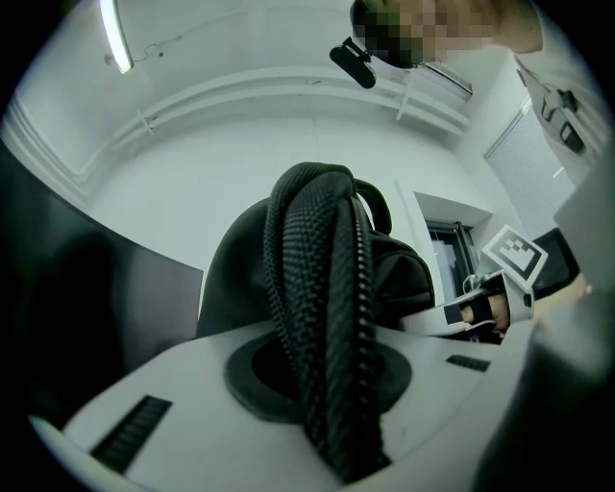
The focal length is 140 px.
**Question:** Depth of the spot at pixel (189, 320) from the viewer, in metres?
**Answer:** ~0.282 m

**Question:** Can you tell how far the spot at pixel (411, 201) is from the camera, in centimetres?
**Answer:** ~75.3 cm

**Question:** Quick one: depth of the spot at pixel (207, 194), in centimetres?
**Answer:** ~76.9 cm

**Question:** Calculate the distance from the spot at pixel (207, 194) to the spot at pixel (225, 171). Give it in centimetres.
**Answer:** ~21.2 cm

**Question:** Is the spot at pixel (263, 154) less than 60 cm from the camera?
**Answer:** No

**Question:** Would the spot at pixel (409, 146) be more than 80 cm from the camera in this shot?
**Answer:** Yes

